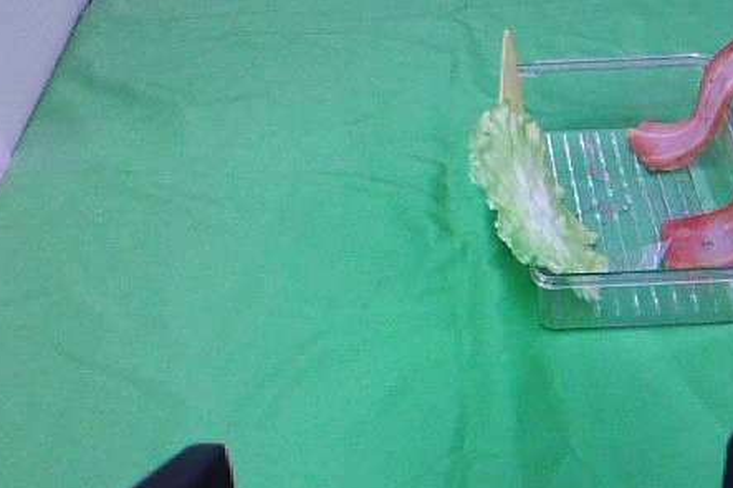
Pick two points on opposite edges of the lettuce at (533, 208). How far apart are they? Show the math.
Real size ≈ 9.4 cm
Edges: (483, 116), (568, 271)
Size in the image = √((568 − 483)² + (271 − 116)²) = 177 px
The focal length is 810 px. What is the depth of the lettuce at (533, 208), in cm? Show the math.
Distance from the camera = focal length × real size / size in the image = 810 × 9.4 / 177 = 43.0 cm
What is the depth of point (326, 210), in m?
0.514
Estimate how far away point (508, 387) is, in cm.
42.5
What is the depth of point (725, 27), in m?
0.648
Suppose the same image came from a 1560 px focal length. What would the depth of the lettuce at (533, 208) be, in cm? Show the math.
Distance from the camera = focal length × real size / size in the image = 1560 × 9.4 / 177 = 82.8 cm
